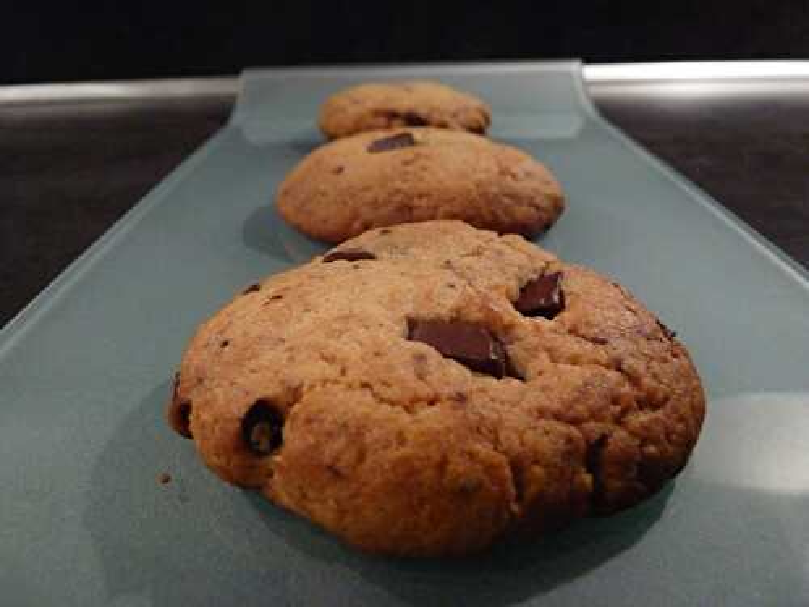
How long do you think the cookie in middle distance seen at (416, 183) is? 6.5 cm.
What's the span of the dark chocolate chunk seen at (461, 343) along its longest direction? 1.7 cm.
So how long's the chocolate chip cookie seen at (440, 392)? 8.3 cm.
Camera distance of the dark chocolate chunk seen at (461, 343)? 19.5 cm.
